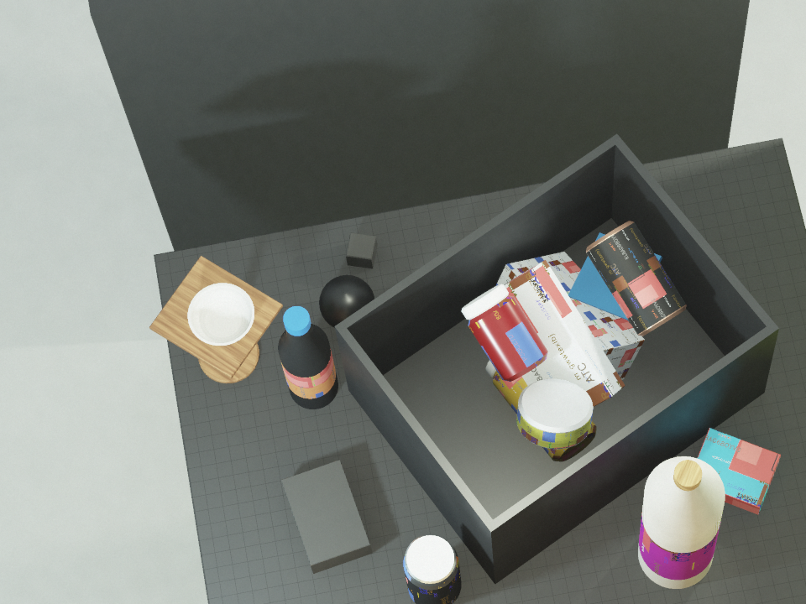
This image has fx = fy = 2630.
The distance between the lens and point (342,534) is 3.1 m.
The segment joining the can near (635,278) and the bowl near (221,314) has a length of 0.5 m.
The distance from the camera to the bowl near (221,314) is 3.1 m.
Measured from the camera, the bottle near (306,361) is 3.0 m away.
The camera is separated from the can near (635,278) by 3.0 m.
